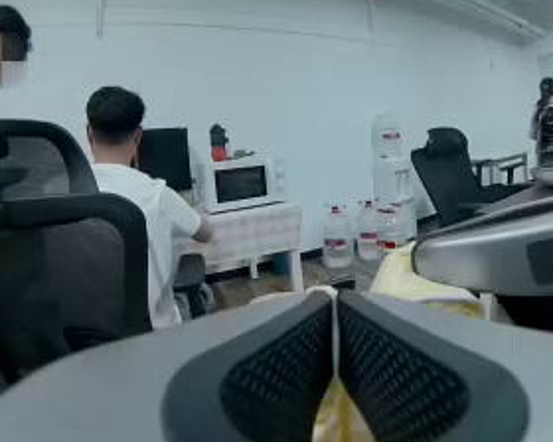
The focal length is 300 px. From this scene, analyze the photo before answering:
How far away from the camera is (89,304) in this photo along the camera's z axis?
555 millimetres

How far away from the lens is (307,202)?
2.789 meters

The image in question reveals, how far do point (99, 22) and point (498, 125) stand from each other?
510.7cm

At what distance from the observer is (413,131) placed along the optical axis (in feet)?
9.957

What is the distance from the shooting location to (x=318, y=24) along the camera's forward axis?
8.032ft

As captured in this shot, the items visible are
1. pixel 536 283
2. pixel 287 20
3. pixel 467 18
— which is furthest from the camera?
pixel 467 18

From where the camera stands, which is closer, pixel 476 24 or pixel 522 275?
pixel 522 275

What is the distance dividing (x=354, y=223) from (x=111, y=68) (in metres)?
2.532

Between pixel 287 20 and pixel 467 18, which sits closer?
pixel 287 20

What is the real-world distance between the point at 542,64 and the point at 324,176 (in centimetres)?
480.5

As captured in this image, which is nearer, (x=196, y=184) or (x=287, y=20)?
(x=196, y=184)

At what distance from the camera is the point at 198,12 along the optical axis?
211.4 centimetres

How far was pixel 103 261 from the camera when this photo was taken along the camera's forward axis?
51.9cm

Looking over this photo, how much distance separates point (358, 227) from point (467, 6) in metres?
3.086

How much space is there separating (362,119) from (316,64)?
0.735 m

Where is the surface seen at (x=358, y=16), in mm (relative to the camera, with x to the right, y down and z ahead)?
(817, -2131, 2552)

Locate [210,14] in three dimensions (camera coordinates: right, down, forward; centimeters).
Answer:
(-63.1, -170.4, 214.5)

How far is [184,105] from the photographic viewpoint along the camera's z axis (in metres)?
2.274

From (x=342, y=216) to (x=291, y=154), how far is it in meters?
0.717

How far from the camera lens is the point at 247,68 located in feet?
7.730

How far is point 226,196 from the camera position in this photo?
1520mm

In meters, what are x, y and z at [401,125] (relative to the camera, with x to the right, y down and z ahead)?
(1.378, -1.027, 2.964)

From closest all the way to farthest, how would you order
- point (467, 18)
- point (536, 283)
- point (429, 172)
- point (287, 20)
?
point (536, 283), point (429, 172), point (287, 20), point (467, 18)
